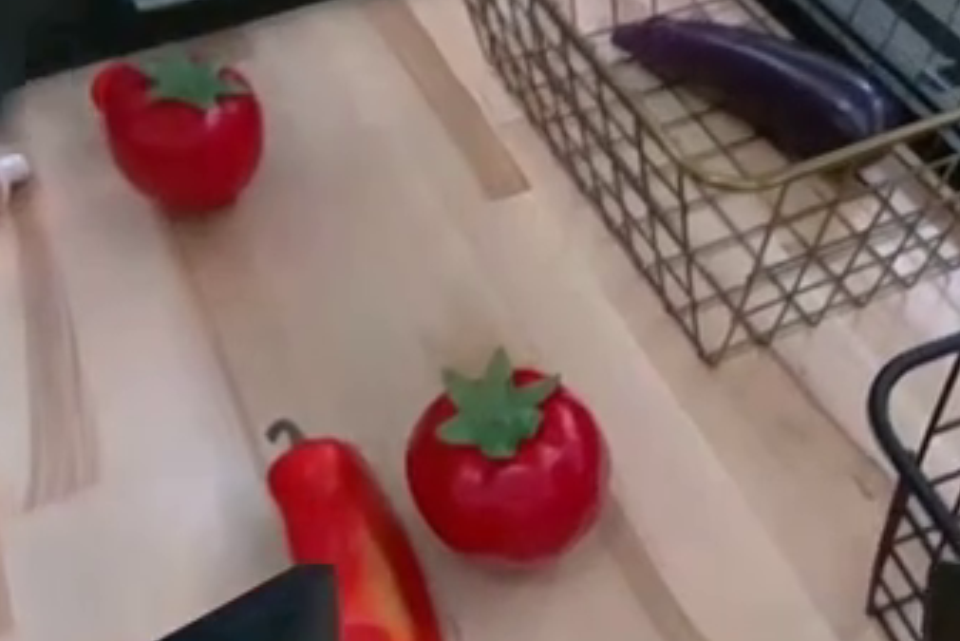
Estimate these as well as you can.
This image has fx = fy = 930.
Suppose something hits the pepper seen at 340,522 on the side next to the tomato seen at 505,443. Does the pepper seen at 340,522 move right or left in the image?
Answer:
left
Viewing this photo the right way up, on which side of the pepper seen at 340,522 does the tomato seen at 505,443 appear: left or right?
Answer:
right
